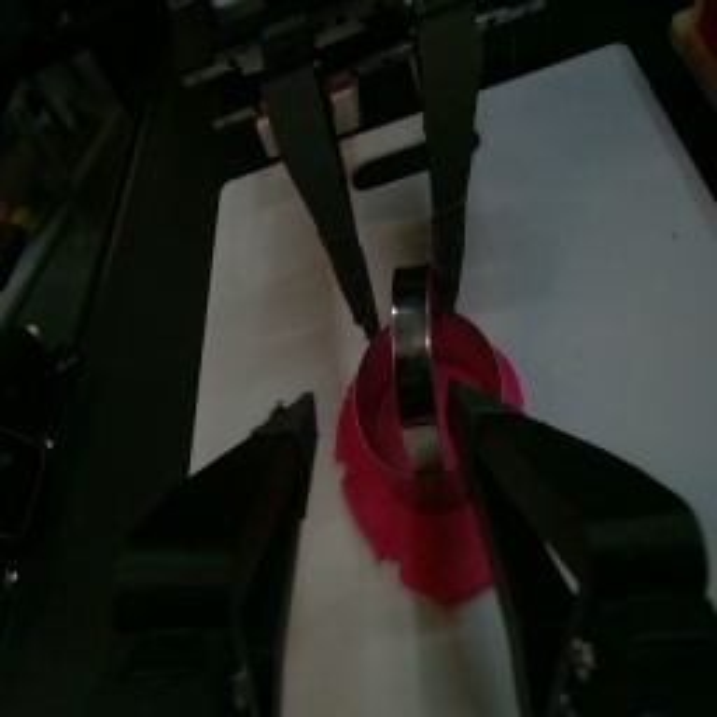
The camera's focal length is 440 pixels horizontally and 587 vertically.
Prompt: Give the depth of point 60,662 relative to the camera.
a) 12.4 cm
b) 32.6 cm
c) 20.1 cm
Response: c)

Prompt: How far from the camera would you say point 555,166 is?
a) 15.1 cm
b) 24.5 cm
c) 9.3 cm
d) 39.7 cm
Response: b)

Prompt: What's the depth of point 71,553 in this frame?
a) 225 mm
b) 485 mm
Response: a)

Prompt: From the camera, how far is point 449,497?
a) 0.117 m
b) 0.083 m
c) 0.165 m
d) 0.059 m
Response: c)

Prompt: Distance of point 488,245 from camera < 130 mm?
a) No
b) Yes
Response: a)

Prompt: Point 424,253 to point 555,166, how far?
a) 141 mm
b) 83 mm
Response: b)

